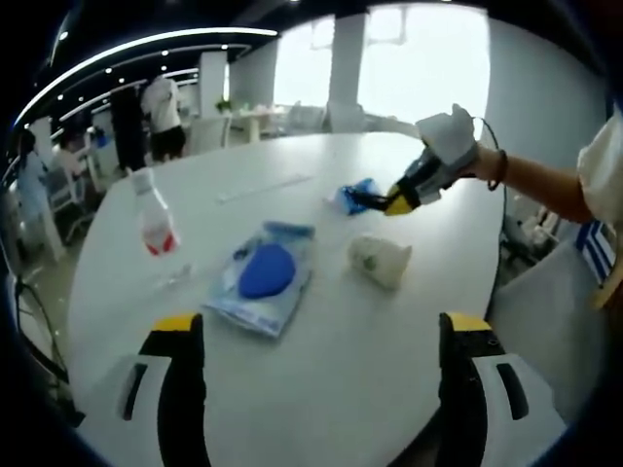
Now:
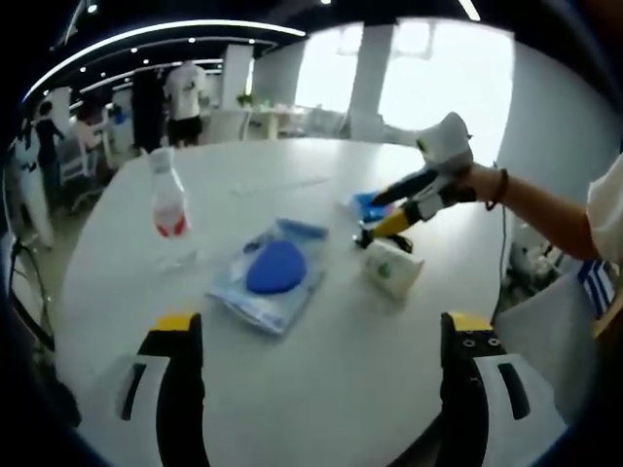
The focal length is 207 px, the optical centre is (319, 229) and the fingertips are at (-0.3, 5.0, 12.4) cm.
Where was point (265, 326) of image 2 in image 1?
[261, 330]
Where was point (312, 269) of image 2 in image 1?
[302, 267]
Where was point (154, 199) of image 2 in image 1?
[141, 220]
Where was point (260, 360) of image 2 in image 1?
[258, 363]
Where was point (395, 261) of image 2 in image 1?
[382, 251]
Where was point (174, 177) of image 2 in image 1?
[157, 196]
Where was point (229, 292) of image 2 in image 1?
[223, 301]
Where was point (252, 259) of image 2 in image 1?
[243, 265]
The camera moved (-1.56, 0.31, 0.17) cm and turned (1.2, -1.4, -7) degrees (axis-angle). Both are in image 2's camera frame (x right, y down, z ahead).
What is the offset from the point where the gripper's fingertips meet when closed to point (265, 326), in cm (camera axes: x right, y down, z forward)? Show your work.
Match in image 1: (261, 330)
Lens distortion: too large to triangulate
Estimated depth ≈ 20.5 cm
Right of the camera ≈ -6.0 cm
Down from the camera ≈ 10.8 cm
Offset = (right, down, depth) - fingertips = (-6.0, 10.8, 20.5) - (-0.3, 5.0, 12.4) = (-5.7, 5.8, 8.1) cm
Between the fingers? no
